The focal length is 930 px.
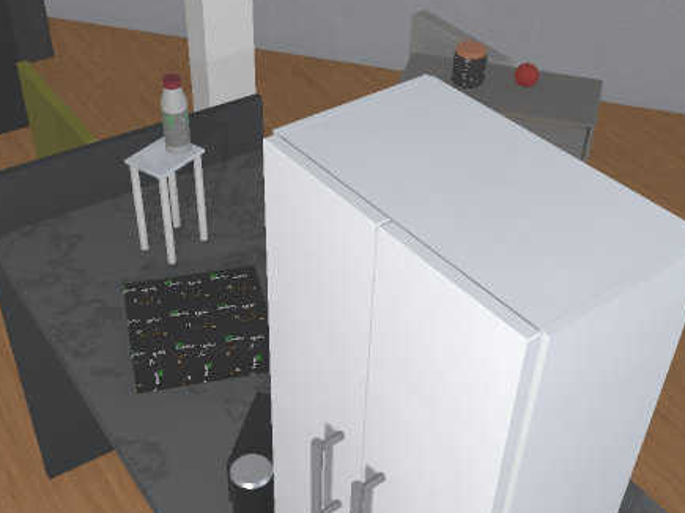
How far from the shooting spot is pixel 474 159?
762 mm

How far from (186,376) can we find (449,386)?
783 mm

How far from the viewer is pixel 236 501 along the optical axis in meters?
1.134

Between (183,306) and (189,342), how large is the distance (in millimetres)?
84

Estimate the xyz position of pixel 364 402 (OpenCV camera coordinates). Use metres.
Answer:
(0.019, 0.127, 0.808)

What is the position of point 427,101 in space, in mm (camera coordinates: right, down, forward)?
(76, -139, 836)

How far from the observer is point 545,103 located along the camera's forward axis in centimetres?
244.0

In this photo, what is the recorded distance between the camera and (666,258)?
0.665 m

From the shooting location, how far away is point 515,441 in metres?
0.666

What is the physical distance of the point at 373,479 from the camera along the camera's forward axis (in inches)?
32.48

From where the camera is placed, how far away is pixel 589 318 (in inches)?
24.43

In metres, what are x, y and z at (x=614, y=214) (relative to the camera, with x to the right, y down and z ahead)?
(0.206, -0.031, 0.706)

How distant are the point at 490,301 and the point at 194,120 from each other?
1284 millimetres

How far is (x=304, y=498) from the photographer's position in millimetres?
1008

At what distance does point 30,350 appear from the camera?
6.169ft

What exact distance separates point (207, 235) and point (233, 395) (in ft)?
1.303
